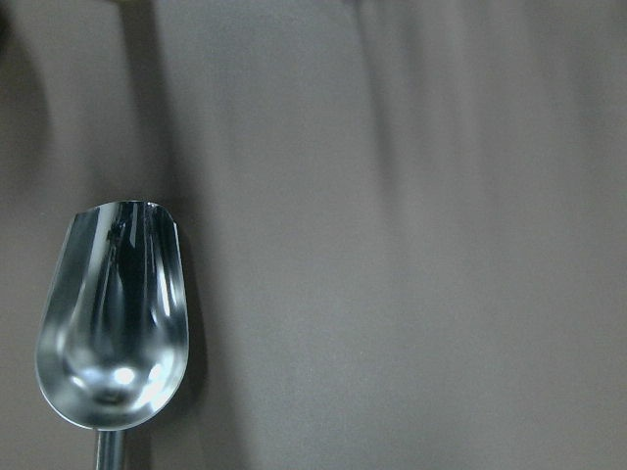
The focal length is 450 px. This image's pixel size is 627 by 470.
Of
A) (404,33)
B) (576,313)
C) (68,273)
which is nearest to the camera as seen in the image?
(68,273)

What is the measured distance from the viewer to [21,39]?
1.017 ft

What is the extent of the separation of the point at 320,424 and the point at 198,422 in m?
0.09

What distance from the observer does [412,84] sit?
321 millimetres

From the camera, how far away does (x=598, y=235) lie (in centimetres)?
33.5

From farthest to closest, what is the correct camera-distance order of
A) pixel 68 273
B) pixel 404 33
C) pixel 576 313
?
pixel 576 313 > pixel 404 33 > pixel 68 273

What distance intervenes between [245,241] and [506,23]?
24.2 cm

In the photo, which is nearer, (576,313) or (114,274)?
(114,274)

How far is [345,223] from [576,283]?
179 mm

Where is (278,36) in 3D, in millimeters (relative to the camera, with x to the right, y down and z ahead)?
(-25, -137, 316)

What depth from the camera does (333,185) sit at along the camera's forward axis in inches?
12.80

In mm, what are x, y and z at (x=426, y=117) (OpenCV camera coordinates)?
(80, -83, 323)

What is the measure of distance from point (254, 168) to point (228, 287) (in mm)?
87

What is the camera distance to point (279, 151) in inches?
12.67

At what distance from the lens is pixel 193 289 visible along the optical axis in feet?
1.08

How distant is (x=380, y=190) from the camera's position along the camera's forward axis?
1.071 feet

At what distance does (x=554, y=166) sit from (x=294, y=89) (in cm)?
19.6

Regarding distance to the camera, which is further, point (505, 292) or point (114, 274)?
point (505, 292)

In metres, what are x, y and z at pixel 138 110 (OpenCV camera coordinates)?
(-0.123, -0.086, 0.316)

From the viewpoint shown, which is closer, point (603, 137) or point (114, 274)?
point (114, 274)

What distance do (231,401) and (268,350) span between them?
0.157ft

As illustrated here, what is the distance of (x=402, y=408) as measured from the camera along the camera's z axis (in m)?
0.34

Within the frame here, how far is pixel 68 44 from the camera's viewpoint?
31.1 centimetres
